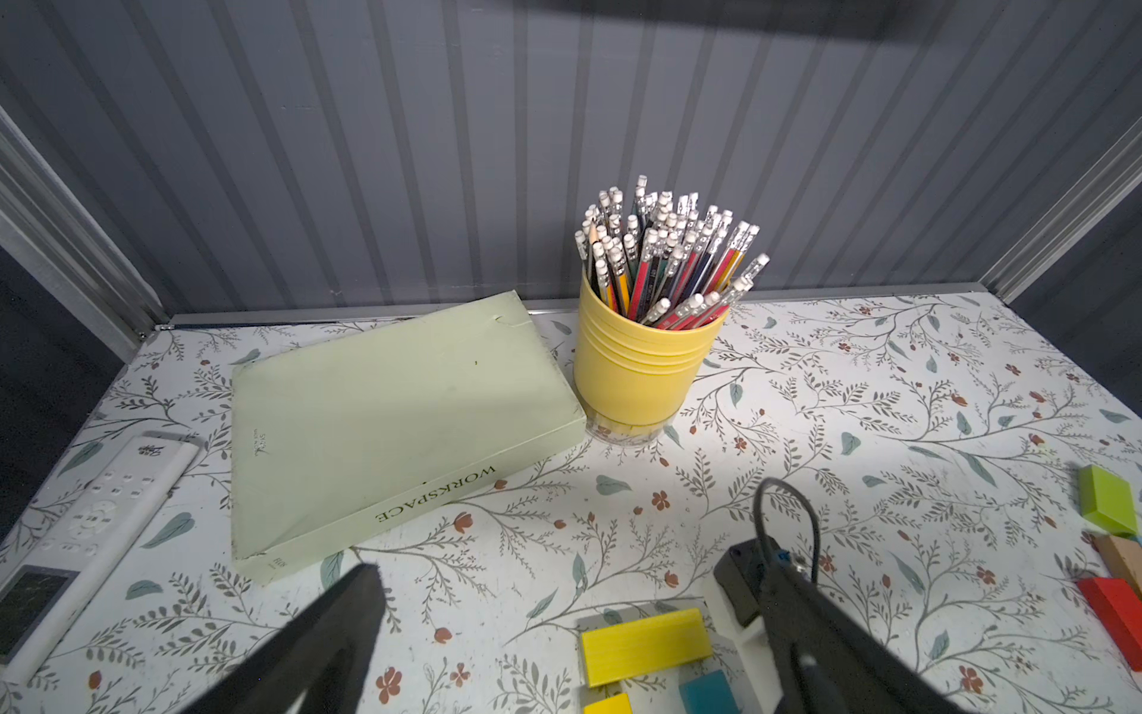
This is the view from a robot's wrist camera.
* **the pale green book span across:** 17.9 centimeters
